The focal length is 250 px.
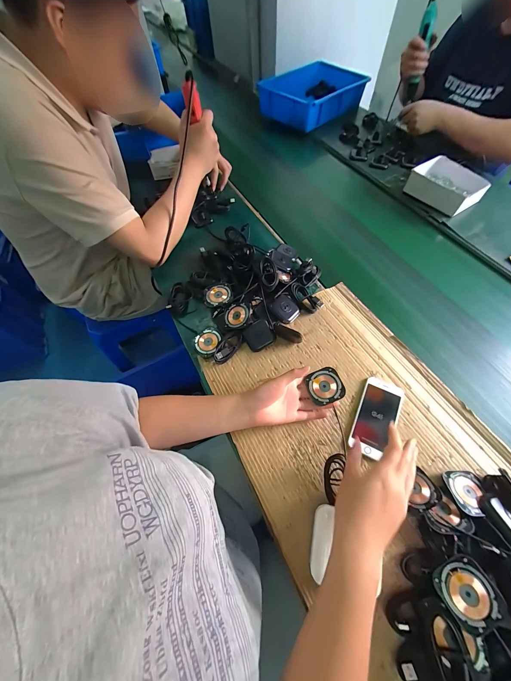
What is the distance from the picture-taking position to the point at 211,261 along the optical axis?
635 mm

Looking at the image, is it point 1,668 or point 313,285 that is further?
point 313,285

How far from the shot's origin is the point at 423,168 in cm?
74.4

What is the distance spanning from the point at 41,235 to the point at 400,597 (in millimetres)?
948

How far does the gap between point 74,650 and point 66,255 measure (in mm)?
723

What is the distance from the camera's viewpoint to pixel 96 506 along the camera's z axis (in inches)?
8.35

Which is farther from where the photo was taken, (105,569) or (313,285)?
(313,285)

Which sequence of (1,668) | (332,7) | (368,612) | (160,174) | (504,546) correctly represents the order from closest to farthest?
(1,668) < (368,612) < (504,546) < (160,174) < (332,7)

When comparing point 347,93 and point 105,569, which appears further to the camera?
point 347,93

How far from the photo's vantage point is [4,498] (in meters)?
0.175

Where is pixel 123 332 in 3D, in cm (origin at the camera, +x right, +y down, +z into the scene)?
(-64.8, -4.3, 126.0)

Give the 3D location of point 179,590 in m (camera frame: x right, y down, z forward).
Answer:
(-0.066, 0.216, 0.226)

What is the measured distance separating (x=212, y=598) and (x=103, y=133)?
877 millimetres

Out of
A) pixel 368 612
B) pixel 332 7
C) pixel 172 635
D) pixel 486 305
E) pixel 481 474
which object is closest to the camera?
pixel 172 635

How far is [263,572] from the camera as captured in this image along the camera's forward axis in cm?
49.0

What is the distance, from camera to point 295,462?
16.58 inches

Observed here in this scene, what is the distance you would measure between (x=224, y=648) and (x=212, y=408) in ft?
0.819

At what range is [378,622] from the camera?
1.073ft

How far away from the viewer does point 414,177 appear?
2.338ft

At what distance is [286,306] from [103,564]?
45.2 centimetres

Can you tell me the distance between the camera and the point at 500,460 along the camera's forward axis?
0.406 meters

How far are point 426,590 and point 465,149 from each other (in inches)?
44.39

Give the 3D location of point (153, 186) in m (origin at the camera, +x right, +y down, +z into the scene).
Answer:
(-0.342, -0.523, 0.850)
